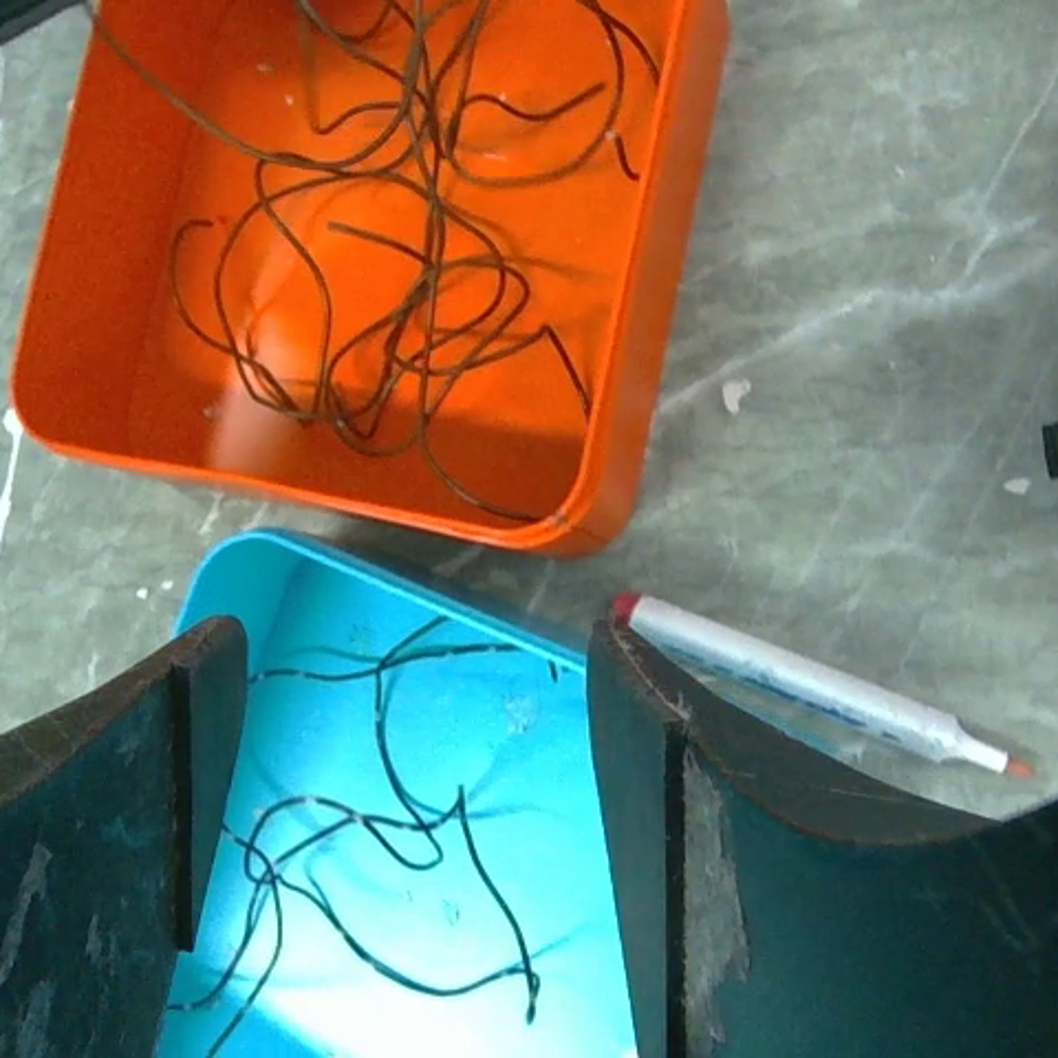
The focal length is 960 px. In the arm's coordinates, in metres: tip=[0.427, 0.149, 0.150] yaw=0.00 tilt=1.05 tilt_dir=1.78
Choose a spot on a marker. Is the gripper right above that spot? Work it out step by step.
Marker: at (697, 640)
Spot straight below the gripper: (549, 651)
Offset right in the image ≈ 0.031 m
Offset up in the image ≈ 0.004 m
Image right, in the arm's axes = (cos(yaw), sin(yaw)) = (cos(0.00), sin(0.00)) = (1.000, 0.000)
Image up, in the arm's axes = (-sin(yaw), cos(yaw)) = (0.000, 1.000)
Move = offset right · image right + offset up · image up = 0.031 · (1.000, 0.000) + 0.004 · (0.000, 1.000) = (0.031, 0.004) m
New position = tip + move = (0.427, 0.149) + (0.031, 0.004) = (0.458, 0.153) m
Distance to move = √(0.031² + 0.004²) = 0.031 m
Lined up (within 0.02 m)? 0.031 ≥ 0.02, so no
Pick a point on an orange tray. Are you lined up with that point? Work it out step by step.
Orange tray: at (133, 402)
Spot straight below the gripper: (549, 651)
Offset right in the image ≈ -0.162 m
Offset up in the image ≈ 0.089 m
Image right, in the arm's axes = (cos(yaw), sin(yaw)) = (cos(0.00), sin(0.00)) = (1.000, 0.000)
Image up, in the arm's axes = (-sin(yaw), cos(yaw)) = (0.000, 1.000)
Move = offset right · image right + offset up · image up = -0.162 · (1.000, 0.000) + 0.089 · (0.000, 1.000) = (-0.162, 0.089) m
New position = tip + move = (0.427, 0.149) + (-0.162, 0.089) = (0.265, 0.238) m
Distance to move = √((-0.162)² + 0.089²) = 0.185 m
Lined up (within 0.02 m)? 0.185 ≥ 0.02, so no
